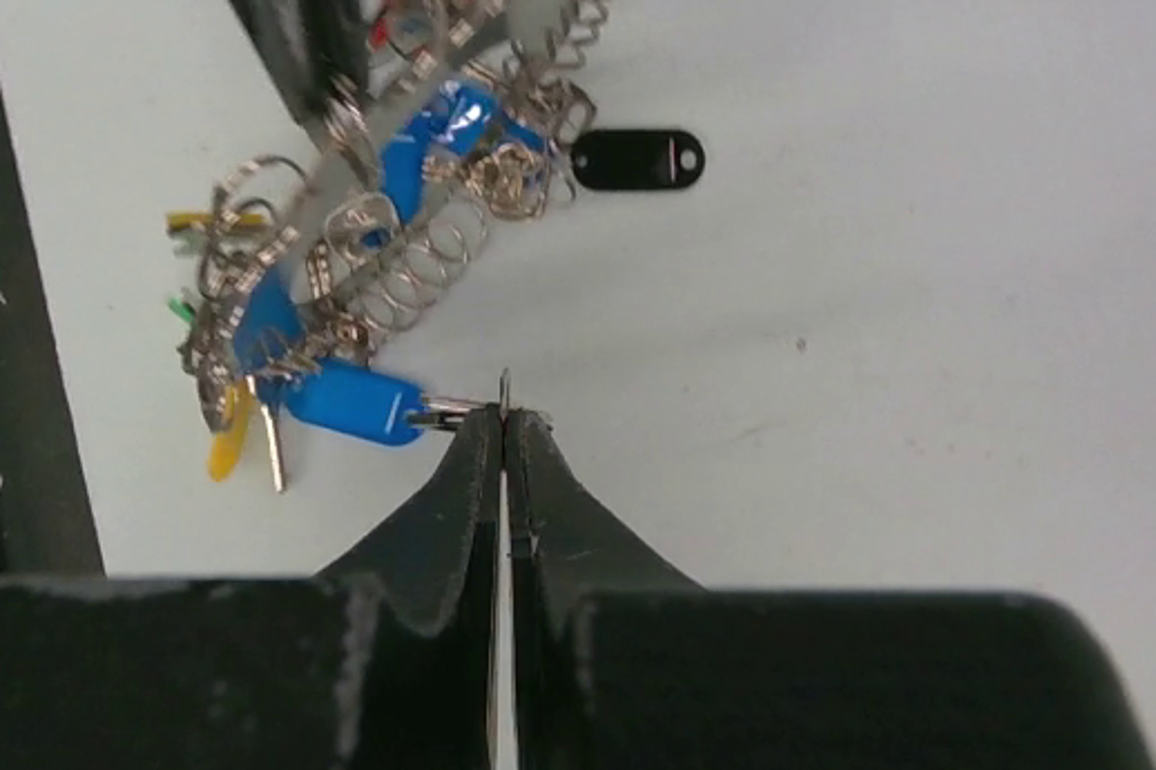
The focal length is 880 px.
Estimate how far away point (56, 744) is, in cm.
3.1
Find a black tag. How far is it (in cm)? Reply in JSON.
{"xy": [614, 159], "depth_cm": 30.6}
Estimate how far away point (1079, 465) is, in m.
0.342
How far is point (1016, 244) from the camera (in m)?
0.336
